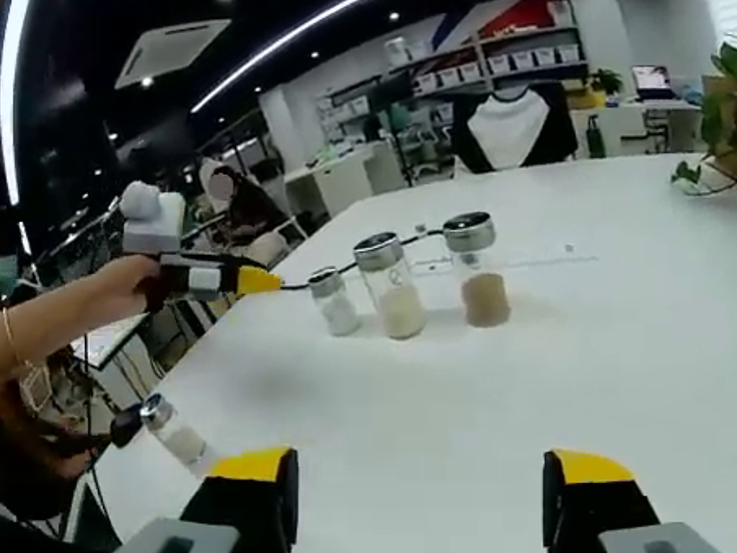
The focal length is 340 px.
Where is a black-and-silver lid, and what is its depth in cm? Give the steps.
Location: (468, 230)
Edge pixels: (445, 240), (493, 224)
Span in pixels = sqrt((493 - 445)^2 + (240 - 224)^2) = 51 px
Physical span: about 5.3 cm
Depth = focal length * physical span / span in pixels = 340 * 5.3 / 51 = 35.3 cm
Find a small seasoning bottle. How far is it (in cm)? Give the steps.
Location: (328, 287)
Edge pixels: (319, 269), (349, 333)
Span in pixels = sqrt((349 - 319)^2 + (333 - 269)^2) = 71 px
Physical span: about 9.5 cm
Depth = focal length * physical span / span in pixels = 340 * 9.5 / 71 = 45.5 cm
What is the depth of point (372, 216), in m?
0.961
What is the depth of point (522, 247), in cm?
53.1
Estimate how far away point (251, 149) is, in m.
5.120
